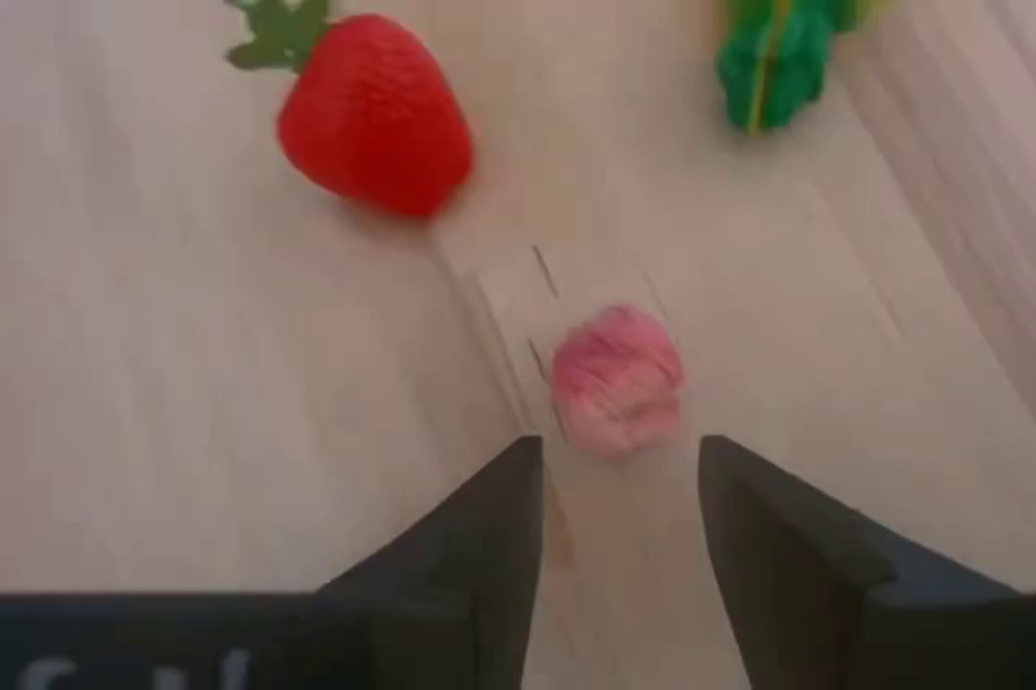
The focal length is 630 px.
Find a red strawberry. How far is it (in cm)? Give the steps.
Pixel: (371, 125)
Endpoints: (279, 138), (426, 52)
Span in pixels = √((426 - 279)² + (138 - 52)²) = 170 px
Physical span ≈ 3.8 cm
Distance from the camera = focal length × physical span / span in pixels = 630 × 3.8 / 170 = 14.1 cm
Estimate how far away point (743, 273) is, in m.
0.154
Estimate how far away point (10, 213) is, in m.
0.158
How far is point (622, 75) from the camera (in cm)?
16.5
